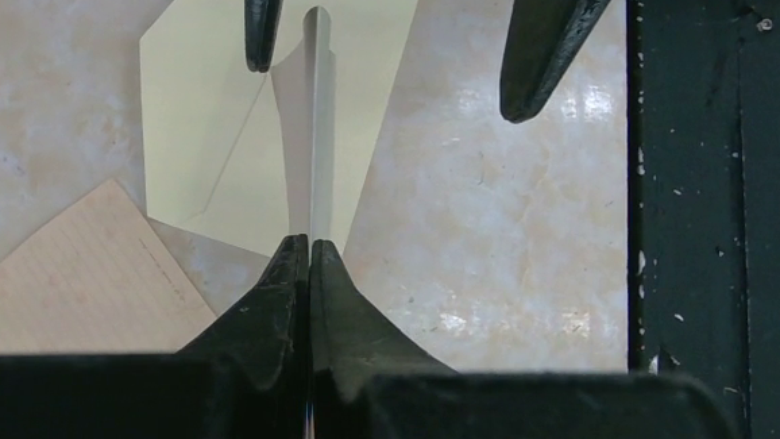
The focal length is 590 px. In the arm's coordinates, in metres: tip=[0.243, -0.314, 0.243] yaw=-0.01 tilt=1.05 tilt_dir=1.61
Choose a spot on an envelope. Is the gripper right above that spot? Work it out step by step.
Envelope: pixel (200, 114)
Going straight down, the gripper lands at: (338, 272)
Offset right in the image ≈ -0.090 m
Offset up in the image ≈ 0.103 m
Image right, in the arm's axes = (cos(yaw), sin(yaw)) = (cos(-0.01), sin(-0.01)) = (1.000, -0.010)
Image up, in the arm's axes = (-sin(yaw), cos(yaw)) = (0.010, 1.000)
Move = offset right × image right + offset up × image up = -0.090 × (1.000, -0.010) + 0.103 × (0.010, 1.000) = (-0.089, 0.104) m
Goal = tip + move = (0.243, -0.314) + (-0.089, 0.104) = (0.154, -0.210) m
Length of the move = √((-0.089)² + 0.104²) = 0.137 m
Lined up (within 0.02 m)? 0.137 ≥ 0.02, so no
